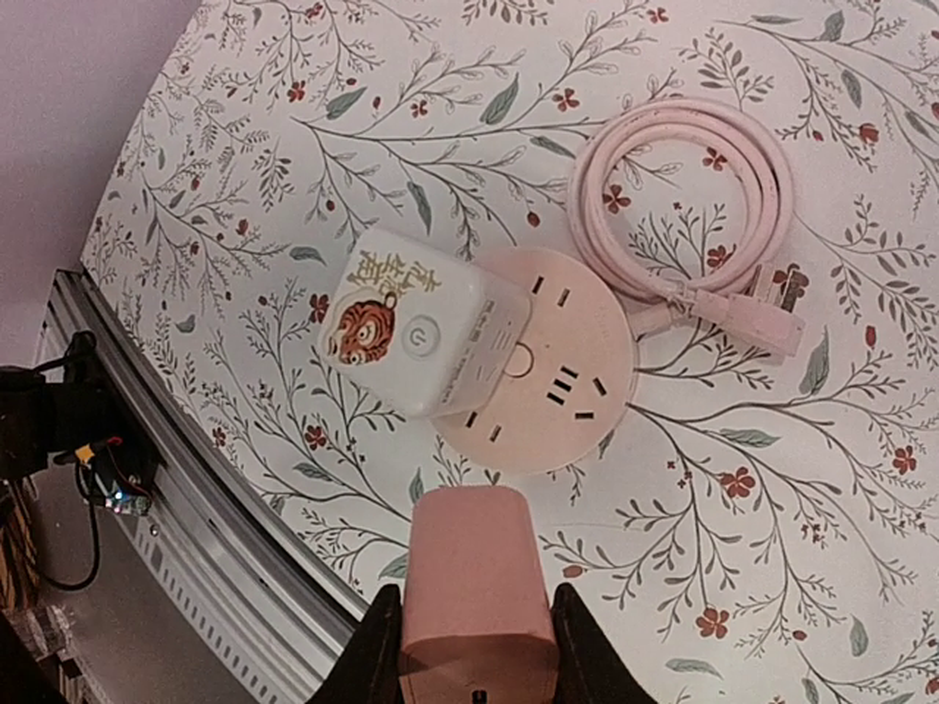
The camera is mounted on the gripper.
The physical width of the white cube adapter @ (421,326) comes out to 0.073 m.
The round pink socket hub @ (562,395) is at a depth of 0.207 m.
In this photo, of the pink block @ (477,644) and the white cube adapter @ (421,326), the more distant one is the white cube adapter.
